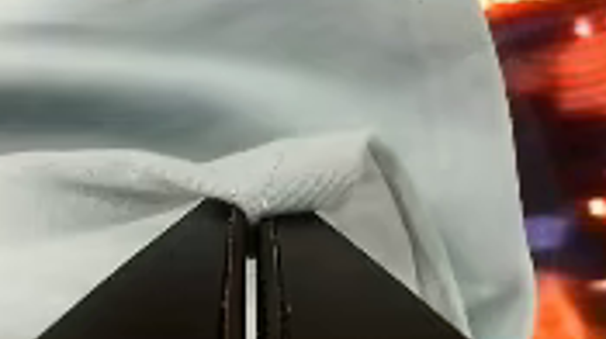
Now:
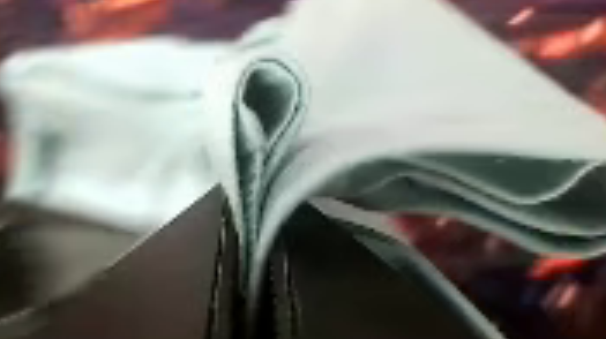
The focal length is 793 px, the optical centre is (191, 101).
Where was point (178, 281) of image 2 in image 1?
on the gripper
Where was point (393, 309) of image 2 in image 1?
on the gripper
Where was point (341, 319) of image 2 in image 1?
on the gripper
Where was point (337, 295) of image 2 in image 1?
on the gripper
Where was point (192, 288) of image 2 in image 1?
on the gripper
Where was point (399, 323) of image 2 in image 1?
on the gripper
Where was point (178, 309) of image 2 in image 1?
on the gripper
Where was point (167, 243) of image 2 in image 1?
on the gripper
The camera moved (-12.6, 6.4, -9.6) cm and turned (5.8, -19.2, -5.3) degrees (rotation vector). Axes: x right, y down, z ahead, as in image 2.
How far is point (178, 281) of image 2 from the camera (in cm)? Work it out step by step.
In image 1: it moves with the camera, so can't triangulate
Estimated depth ≈ 12.4 cm
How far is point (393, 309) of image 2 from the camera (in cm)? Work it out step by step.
In image 1: it moves with the camera, so can't triangulate
Estimated depth ≈ 11.5 cm
